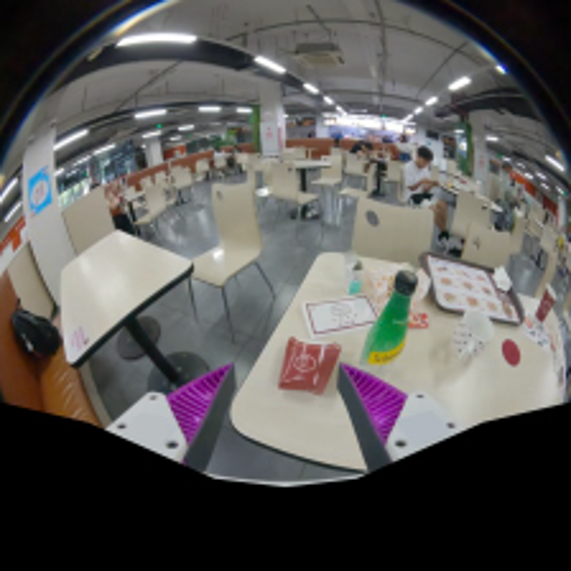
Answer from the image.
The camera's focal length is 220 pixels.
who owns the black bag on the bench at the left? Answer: I can't tell who owns the black bag from this photo.
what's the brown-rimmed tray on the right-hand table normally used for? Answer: It's normally used for carrying and serving food and drinks.
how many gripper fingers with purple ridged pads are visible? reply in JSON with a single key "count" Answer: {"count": 2}
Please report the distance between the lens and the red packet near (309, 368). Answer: about 0.356 meters
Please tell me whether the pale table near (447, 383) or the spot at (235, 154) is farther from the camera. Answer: the spot at (235, 154)
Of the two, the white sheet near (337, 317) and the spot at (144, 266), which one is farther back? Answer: the spot at (144, 266)
